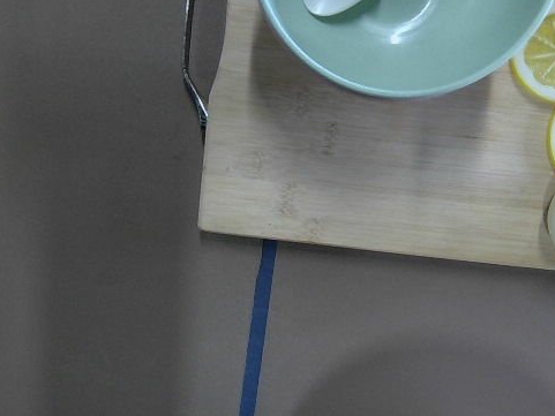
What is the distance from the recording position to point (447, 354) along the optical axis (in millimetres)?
333

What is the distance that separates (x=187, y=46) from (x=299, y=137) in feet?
0.279

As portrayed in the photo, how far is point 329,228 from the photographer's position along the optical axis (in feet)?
1.037

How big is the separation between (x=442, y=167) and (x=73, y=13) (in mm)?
234

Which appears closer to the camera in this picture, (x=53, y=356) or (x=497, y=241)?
(x=497, y=241)

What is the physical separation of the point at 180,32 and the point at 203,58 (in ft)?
0.064

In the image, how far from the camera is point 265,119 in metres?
0.309

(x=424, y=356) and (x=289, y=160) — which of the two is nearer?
(x=289, y=160)

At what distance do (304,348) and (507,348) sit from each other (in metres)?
0.128

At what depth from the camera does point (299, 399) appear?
13.30 inches

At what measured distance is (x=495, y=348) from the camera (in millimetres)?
332

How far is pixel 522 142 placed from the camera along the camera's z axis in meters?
0.311

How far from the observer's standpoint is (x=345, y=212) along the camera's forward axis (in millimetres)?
315

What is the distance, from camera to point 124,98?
12.60 inches

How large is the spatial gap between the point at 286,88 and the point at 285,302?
13.0 centimetres

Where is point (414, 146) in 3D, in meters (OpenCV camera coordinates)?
(0.080, -0.036, 0.311)

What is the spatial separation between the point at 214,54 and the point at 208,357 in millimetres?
186

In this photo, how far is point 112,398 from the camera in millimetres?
340

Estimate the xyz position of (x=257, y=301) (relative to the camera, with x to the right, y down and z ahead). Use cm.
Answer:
(-1.2, 5.8, 33.2)

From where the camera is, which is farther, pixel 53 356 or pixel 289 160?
pixel 53 356

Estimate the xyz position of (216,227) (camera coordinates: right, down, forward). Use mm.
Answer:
(-36, 12, 316)
